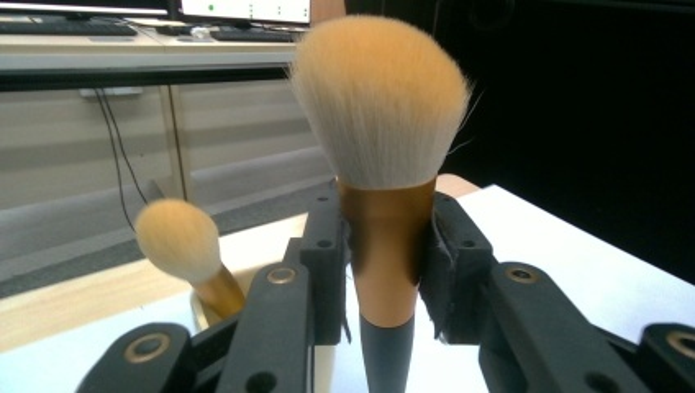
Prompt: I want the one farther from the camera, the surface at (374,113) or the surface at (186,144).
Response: The surface at (186,144).

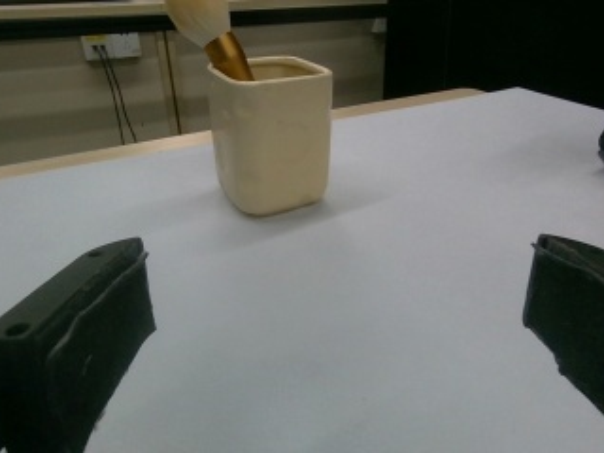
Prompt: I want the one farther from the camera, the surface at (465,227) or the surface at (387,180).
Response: The surface at (387,180).

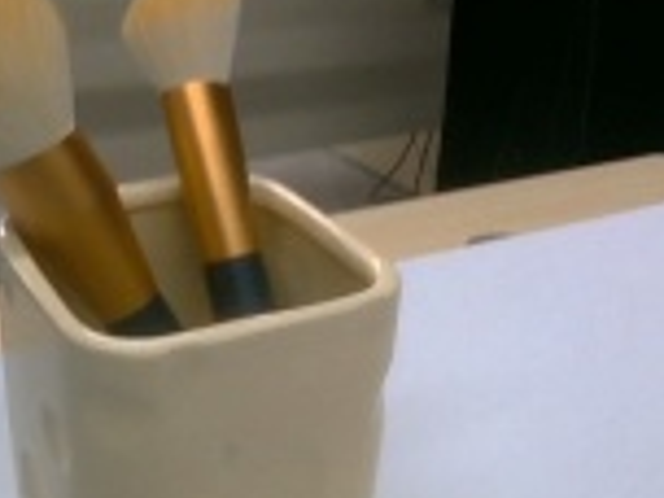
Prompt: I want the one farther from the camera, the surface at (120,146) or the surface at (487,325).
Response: The surface at (120,146).

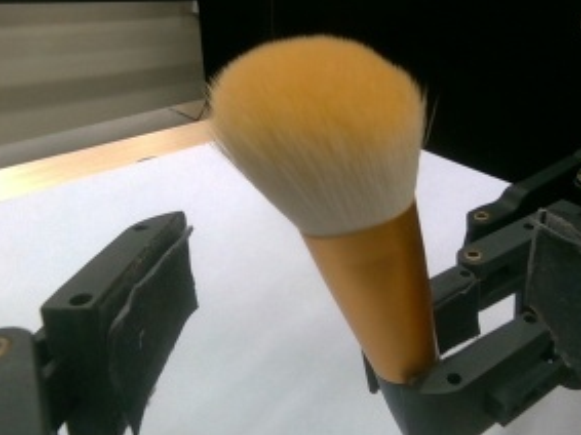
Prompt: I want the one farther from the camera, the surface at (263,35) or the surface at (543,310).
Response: The surface at (263,35).

